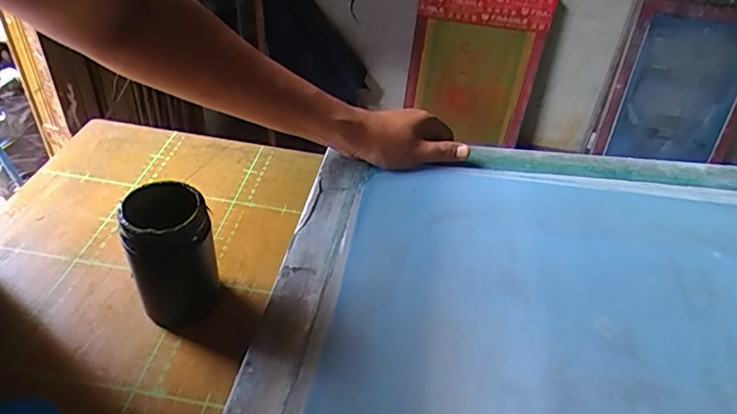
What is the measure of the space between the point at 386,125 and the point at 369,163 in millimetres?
40

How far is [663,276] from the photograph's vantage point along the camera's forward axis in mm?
399

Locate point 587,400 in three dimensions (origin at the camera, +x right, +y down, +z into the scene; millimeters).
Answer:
(138, 122, 325)

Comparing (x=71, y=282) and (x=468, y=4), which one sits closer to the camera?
(x=71, y=282)

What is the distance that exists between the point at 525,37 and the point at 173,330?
1.652m

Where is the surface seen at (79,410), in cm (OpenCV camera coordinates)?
(-19.1, 13.4, 34.2)

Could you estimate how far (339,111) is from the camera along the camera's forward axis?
48.5 cm

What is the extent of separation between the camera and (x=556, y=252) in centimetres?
41.9

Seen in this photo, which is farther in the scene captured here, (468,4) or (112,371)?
(468,4)

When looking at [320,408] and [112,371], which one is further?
[112,371]

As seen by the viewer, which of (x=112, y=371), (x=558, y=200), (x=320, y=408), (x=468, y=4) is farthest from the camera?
(x=468, y=4)

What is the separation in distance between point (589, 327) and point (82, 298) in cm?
38.4

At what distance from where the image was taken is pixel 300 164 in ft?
1.820

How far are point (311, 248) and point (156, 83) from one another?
201 mm

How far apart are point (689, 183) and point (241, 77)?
0.423 m

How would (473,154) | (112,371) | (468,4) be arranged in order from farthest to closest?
(468,4) > (473,154) > (112,371)

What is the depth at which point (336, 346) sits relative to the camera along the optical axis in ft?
1.186

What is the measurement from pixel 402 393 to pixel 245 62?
308 millimetres

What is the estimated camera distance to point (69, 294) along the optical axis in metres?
0.409

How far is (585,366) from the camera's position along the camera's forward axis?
343mm

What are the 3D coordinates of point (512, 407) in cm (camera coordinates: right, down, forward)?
(8.9, 12.4, 32.1)

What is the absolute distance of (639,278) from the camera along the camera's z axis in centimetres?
39.8

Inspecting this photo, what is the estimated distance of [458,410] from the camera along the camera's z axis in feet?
1.052
